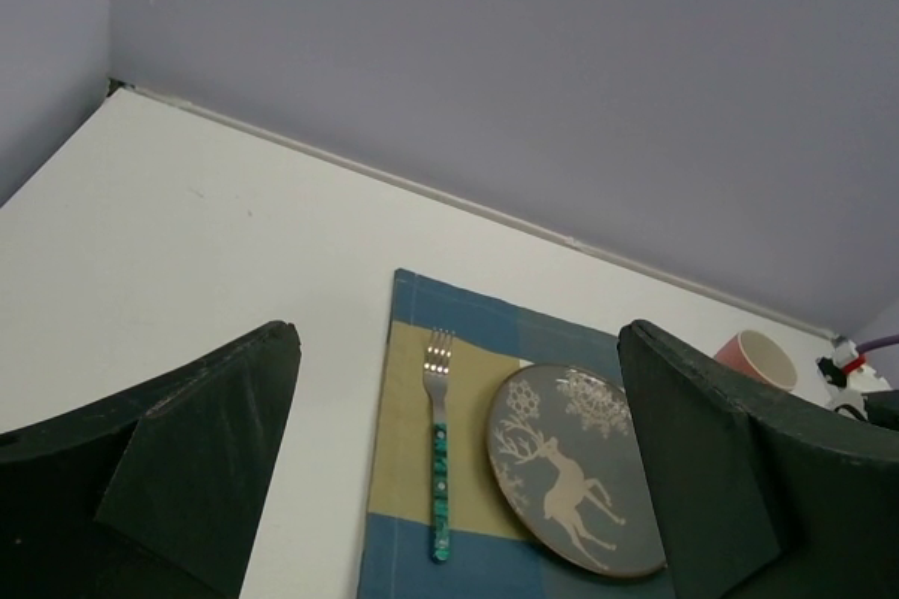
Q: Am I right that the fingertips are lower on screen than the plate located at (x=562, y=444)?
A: no
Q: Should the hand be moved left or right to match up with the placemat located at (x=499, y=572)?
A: right
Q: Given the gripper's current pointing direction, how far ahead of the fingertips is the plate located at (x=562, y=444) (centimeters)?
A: 13.6
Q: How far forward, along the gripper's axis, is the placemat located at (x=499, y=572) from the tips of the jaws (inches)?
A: 0.6
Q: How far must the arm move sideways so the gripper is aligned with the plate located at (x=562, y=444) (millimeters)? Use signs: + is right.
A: 82
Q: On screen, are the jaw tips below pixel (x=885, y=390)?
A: no
